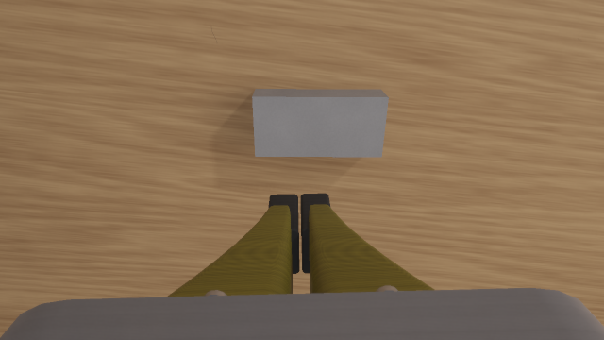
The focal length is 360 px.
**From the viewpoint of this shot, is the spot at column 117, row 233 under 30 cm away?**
yes

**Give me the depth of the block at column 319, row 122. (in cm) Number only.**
17.4

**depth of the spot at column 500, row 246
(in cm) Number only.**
22.9

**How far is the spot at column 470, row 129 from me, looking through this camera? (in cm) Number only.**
19.5

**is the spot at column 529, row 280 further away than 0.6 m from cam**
no

